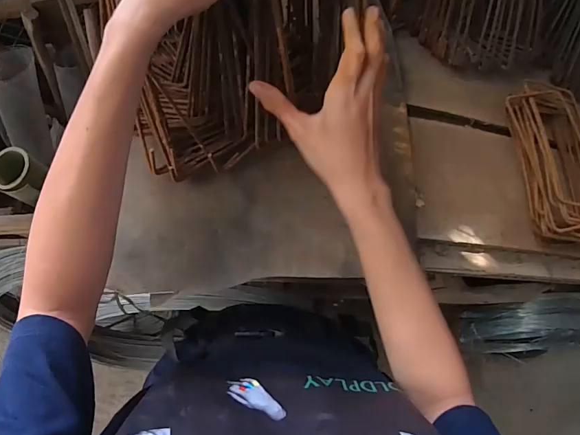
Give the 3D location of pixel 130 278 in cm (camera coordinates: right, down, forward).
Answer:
(-17.9, 6.7, 44.8)

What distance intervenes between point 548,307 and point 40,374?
947mm

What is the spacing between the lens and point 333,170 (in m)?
0.363

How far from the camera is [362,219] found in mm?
365

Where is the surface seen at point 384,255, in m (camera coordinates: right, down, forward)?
(0.084, 0.032, 0.368)

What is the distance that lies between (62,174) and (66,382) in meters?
0.145

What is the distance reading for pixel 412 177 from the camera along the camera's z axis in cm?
50.2

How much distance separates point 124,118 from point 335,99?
0.172m

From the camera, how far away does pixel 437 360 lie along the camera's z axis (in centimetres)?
36.4

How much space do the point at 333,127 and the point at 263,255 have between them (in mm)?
167

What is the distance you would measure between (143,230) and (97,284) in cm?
15.8

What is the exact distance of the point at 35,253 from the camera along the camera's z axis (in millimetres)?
265

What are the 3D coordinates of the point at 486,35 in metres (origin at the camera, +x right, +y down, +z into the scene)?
(0.278, -0.253, 0.500)

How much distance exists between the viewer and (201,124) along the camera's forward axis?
1.509 ft

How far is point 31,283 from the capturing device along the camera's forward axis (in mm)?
263

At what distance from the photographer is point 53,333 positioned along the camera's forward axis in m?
0.248

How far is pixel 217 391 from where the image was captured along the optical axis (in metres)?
0.319
